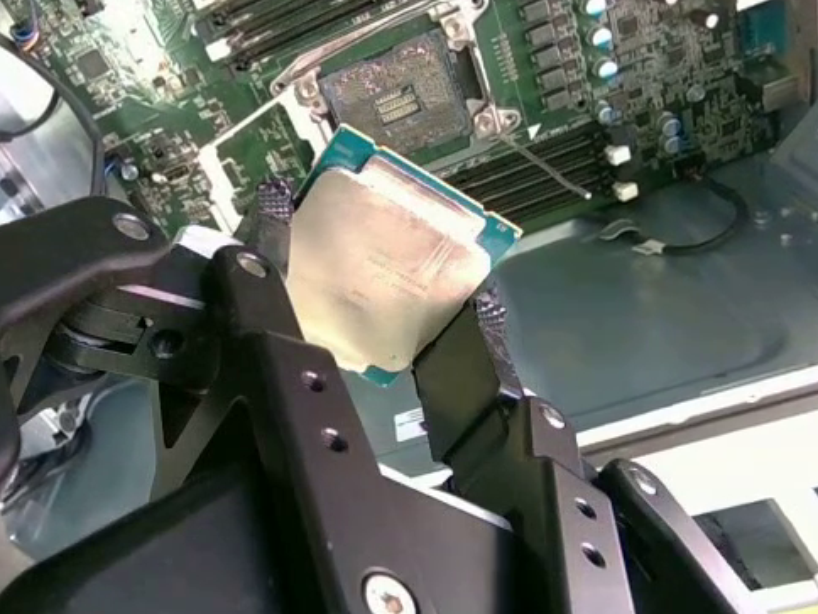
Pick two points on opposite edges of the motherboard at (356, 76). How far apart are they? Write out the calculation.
Actual size ≈ 32.2 cm
Edge pixels: (61, 76), (791, 76)
Size in the image = 791 - 61 = 730 px
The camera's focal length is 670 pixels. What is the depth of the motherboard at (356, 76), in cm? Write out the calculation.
Distance = focal length · actual size / size in the image = 670 · 32.2 / 730 = 29.6 cm
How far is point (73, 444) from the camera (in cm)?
36.2
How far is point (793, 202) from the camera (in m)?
0.264
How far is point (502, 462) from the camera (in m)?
0.109
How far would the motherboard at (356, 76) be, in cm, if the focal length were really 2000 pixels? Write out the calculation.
Distance = focal length · actual size / size in the image = 2000 · 32.2 / 730 = 88.2 cm
